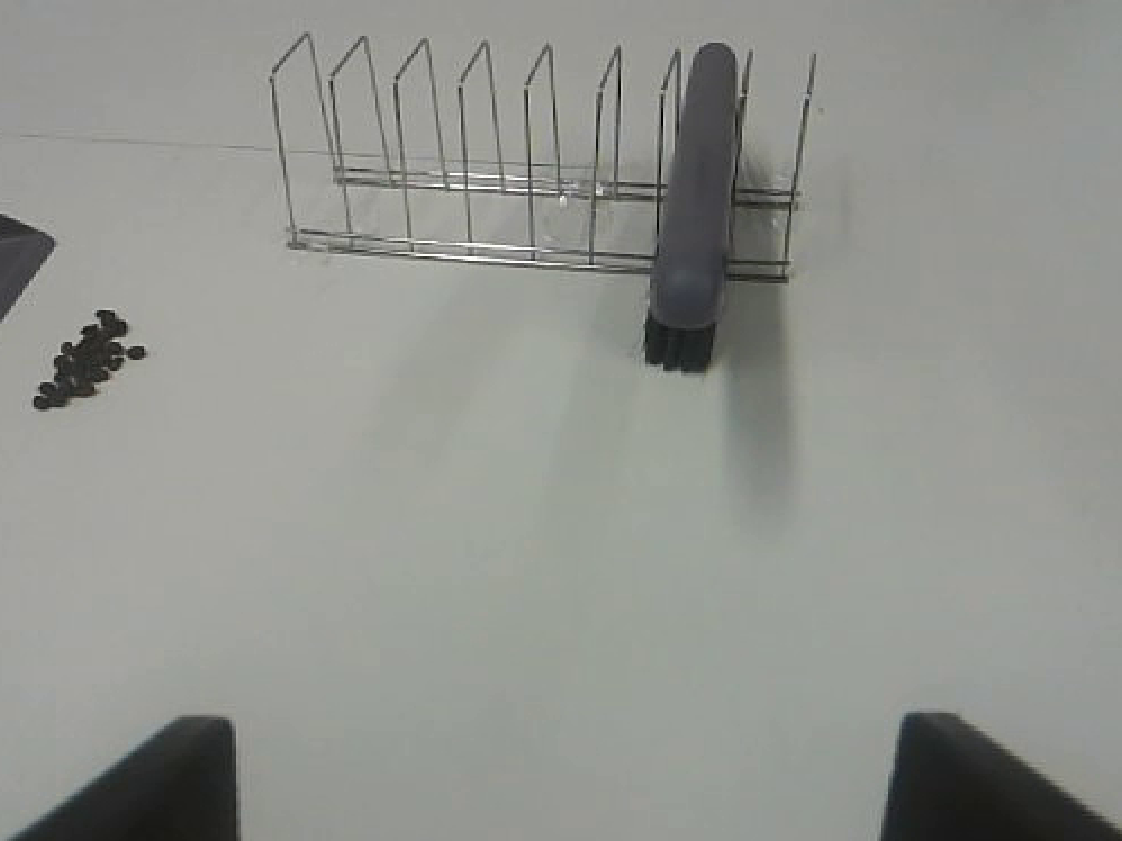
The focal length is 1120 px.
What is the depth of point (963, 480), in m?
0.521
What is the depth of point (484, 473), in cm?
53.0
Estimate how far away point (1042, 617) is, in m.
0.462
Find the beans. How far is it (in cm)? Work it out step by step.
Pixel: (91, 358)
Opposite edges: (34, 400), (127, 329)
Size in pixels = √((127 − 34)² + (400 − 329)²) = 117 px
Physical size ≈ 6.4 cm
Distance = focal length × physical size ÷ size in pixels = 1120 × 6.4 ÷ 117 = 61.3 cm
